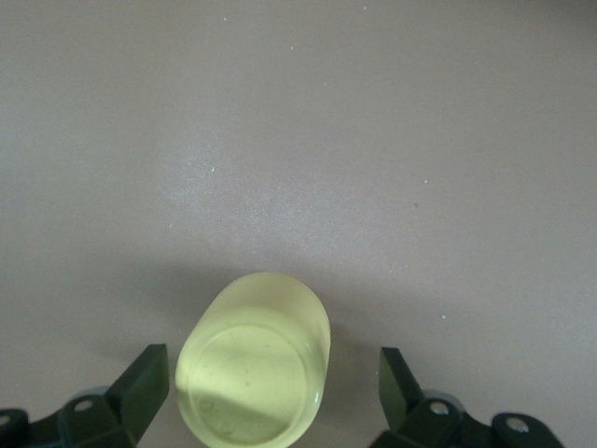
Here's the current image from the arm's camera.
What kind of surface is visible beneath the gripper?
It is a plain, smooth greyish surface.
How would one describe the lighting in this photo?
Dim, with soft shadows
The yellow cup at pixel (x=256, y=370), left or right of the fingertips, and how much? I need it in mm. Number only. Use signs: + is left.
+5
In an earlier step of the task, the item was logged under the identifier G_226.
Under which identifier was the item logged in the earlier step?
The item was logged under the identifier G_226.
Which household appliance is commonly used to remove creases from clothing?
An iron
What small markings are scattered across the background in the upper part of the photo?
Tiny white specks
